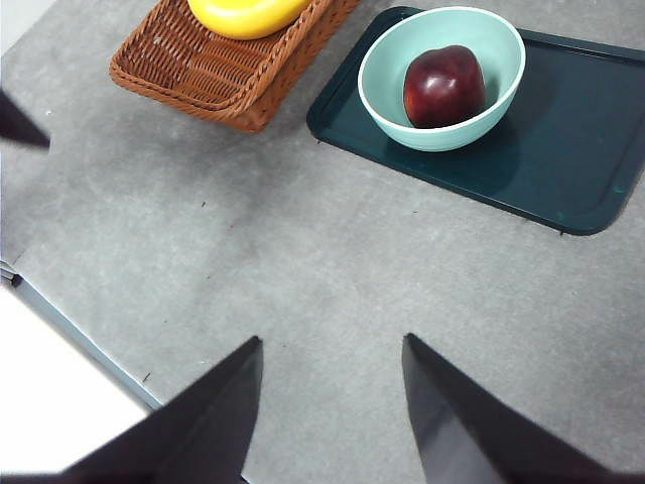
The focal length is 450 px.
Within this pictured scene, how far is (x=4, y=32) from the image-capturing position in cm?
66.7

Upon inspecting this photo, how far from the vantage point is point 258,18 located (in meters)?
0.454

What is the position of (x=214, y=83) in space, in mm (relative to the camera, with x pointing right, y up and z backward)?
(-123, 167, -482)

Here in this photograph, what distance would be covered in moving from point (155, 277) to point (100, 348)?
73mm

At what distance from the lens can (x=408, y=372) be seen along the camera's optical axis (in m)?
0.110

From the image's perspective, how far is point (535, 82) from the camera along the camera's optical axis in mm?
372

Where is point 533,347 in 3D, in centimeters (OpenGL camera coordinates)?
(12.9, -6.8, -29.0)

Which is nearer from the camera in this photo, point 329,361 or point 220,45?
point 329,361

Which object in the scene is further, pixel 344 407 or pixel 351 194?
pixel 351 194

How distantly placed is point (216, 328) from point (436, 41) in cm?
29.3

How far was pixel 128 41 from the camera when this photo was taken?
46.3 cm

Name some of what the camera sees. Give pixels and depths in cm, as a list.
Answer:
- basket (201, 70): 49.8 cm

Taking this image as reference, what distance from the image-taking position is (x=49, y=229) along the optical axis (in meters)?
0.473

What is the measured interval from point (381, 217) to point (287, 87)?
6.92 inches

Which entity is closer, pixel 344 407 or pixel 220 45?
pixel 344 407

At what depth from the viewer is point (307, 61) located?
1.489 feet

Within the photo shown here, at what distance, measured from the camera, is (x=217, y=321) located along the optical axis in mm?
366

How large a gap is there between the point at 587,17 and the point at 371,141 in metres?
0.210
